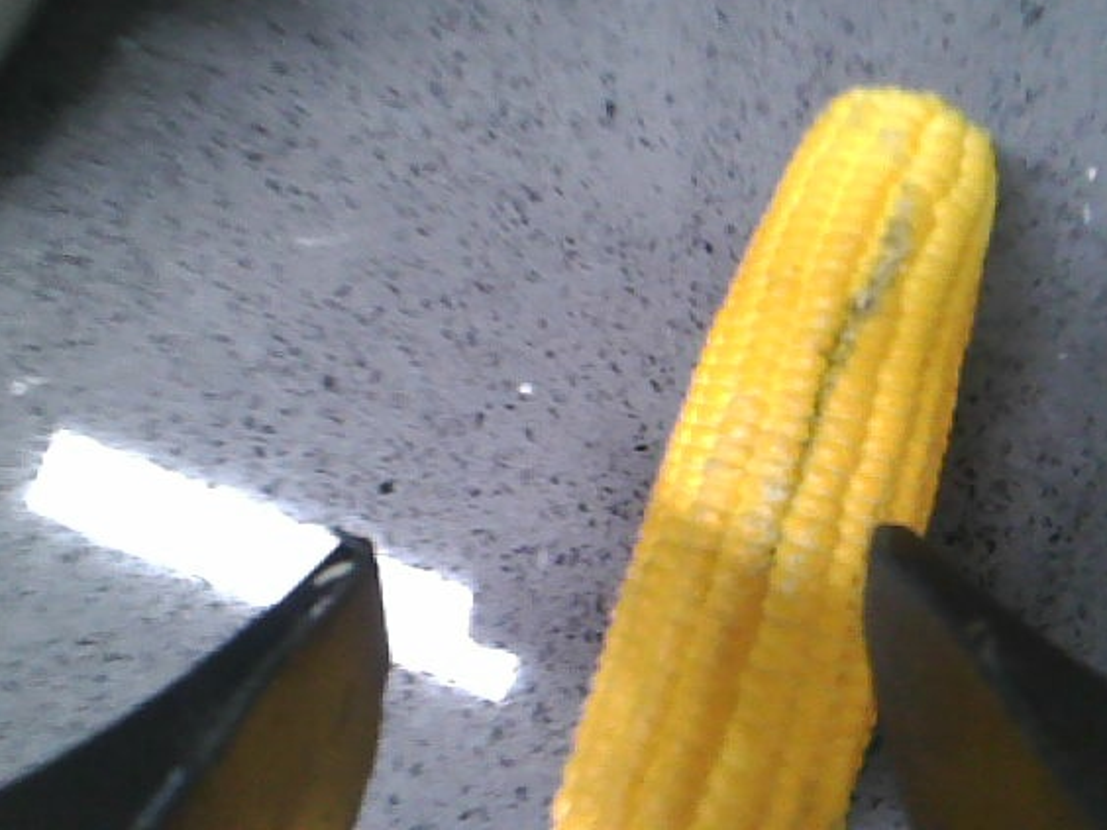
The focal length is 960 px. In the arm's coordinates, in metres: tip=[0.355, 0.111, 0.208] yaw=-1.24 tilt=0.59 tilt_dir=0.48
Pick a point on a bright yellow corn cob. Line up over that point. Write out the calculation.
Bright yellow corn cob: pixel (727, 721)
Where the gripper would land: (652, 586)
Error right in the picture ≈ 0.012 m
Error up in the picture ≈ -0.020 m
Picture right, in the arm's axes = (cos(yaw), sin(yaw)) = (cos(-1.24), sin(-1.24)) = (0.325, -0.946)
Picture up, in the arm's axes = (-sin(yaw), cos(yaw)) = (0.946, 0.325)
Move = error right × picture right + error up × picture up = 0.012 × (0.325, -0.946) + (-0.020) × (0.946, 0.325) = (-0.015, -0.018) m
New position = tip + move = (0.355, 0.111) + (-0.015, -0.018) = (0.340, 0.093) m
Length of the move = √((-0.015)² + (-0.018)²) = 0.023 m
Already lined up (within 0.02 m)? 0.023 ≥ 0.02, so no
